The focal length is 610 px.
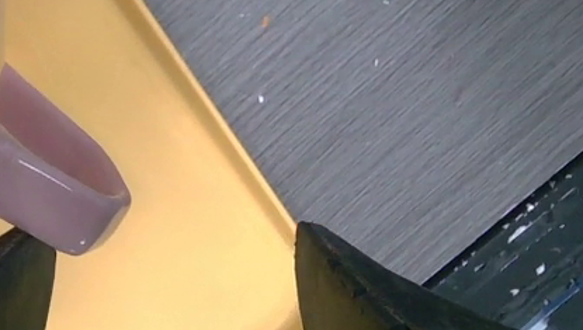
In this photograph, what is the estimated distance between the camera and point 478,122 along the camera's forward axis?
0.925 feet

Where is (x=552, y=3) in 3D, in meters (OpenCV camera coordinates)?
(0.107, -0.067, 0.274)

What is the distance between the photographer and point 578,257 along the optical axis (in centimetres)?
33.3

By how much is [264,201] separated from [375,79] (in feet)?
0.219

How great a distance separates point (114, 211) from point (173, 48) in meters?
0.096

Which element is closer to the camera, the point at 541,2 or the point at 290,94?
the point at 290,94

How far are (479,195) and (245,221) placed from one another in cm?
11.3

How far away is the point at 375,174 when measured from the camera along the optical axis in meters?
0.271

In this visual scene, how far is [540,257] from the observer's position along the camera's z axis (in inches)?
12.78

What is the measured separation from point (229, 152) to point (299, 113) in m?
0.034

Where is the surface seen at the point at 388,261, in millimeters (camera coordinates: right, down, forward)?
(43, 44, 292)

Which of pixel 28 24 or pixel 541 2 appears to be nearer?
pixel 28 24

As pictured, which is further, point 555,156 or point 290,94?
point 555,156

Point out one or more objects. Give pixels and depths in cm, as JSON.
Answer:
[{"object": "yellow tray", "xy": [190, 242], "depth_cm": 24.7}]

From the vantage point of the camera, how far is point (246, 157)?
23.1 centimetres

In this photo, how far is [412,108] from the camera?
267 mm

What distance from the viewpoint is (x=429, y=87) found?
10.48 inches

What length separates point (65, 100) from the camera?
207 millimetres
